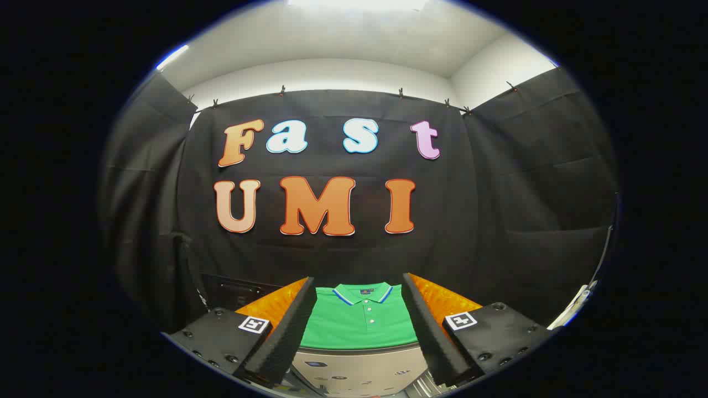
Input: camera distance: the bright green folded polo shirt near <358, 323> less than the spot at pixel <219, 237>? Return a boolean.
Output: True
